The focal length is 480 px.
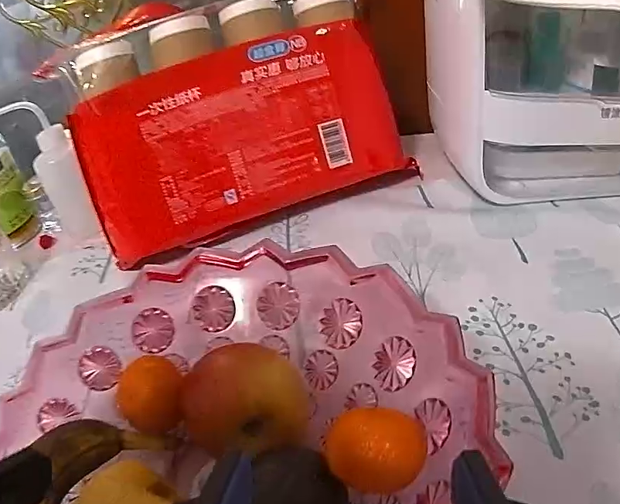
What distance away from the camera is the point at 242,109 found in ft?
1.25

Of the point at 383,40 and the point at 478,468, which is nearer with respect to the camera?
the point at 478,468

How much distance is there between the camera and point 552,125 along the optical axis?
0.33 m

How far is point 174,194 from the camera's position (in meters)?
0.39

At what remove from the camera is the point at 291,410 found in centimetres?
22.5

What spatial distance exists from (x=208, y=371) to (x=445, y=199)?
283 mm

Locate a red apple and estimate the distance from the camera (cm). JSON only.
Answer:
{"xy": [243, 396], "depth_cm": 22.2}

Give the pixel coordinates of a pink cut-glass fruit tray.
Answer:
[224,284]

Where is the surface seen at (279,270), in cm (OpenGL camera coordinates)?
(-1.9, -1.1, -29.1)

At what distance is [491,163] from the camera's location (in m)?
0.38

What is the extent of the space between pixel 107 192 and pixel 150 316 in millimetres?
144

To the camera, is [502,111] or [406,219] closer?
[502,111]

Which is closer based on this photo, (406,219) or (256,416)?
(256,416)

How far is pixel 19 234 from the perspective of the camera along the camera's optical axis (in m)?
0.51

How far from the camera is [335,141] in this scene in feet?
1.34

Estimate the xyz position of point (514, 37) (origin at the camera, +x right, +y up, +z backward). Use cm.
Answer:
(14.5, 16.6, -30.3)

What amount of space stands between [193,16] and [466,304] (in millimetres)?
330

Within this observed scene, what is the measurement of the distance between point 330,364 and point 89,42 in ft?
1.13

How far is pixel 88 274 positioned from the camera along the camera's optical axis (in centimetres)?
43.5
